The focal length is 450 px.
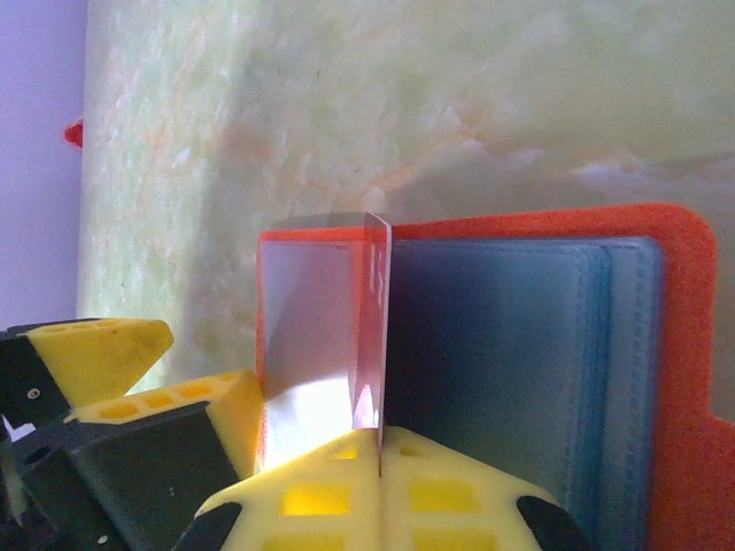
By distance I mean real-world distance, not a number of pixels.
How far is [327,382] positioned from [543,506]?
0.096m

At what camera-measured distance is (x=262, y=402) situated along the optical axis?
172mm

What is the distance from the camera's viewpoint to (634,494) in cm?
7.7

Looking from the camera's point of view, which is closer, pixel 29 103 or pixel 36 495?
pixel 36 495

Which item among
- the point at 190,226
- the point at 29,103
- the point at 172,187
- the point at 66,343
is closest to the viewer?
the point at 66,343

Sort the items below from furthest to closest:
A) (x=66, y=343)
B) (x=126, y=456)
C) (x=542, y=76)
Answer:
(x=66, y=343), (x=126, y=456), (x=542, y=76)

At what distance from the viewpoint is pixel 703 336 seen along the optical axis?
0.074 m

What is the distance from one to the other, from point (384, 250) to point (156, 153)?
24.0 cm

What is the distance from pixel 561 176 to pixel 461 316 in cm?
3.8

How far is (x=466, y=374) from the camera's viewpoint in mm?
104

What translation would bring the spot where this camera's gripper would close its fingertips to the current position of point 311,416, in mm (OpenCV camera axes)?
(-22, 13, 64)

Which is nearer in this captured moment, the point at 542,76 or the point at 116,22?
the point at 542,76

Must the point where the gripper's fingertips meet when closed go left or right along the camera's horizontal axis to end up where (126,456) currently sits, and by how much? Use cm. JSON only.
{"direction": "left", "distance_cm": 6.8}

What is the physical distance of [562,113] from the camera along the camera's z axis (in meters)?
0.094

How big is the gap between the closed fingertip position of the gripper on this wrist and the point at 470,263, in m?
0.046

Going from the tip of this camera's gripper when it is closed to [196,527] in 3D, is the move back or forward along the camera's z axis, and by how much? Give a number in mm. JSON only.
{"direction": "back", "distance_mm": 34}

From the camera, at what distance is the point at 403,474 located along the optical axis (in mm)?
71

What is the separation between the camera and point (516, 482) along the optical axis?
0.068 metres

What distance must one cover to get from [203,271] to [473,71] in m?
0.170

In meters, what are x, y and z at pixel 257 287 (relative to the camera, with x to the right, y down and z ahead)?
(-0.047, 0.005, 0.188)

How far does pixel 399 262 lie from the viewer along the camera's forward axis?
0.402ft

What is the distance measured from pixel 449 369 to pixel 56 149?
60.6 centimetres

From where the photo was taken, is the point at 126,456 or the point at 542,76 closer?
the point at 542,76

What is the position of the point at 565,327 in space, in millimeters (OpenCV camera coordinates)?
(38, 10, 86)

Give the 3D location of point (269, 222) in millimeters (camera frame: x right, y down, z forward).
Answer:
(-41, -22, 181)

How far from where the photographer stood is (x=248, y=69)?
196 mm

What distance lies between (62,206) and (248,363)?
49.5cm
